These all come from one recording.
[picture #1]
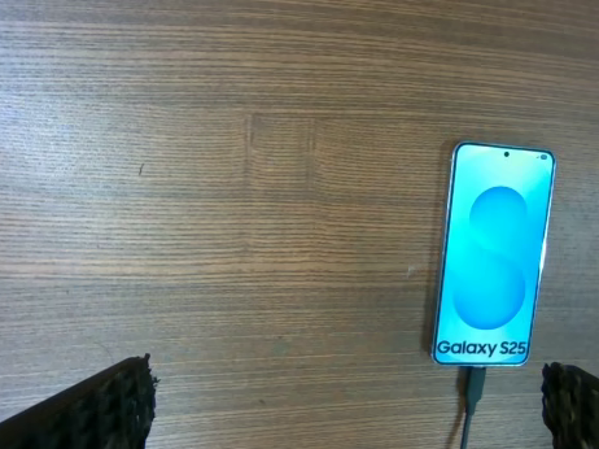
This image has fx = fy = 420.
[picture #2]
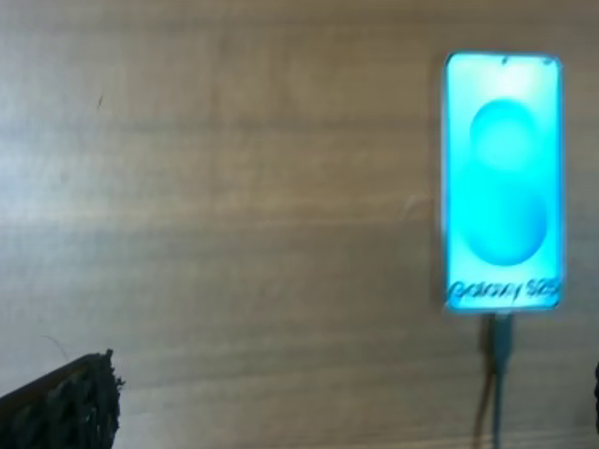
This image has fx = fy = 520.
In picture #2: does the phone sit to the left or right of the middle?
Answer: Right
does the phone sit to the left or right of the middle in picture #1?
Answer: Right
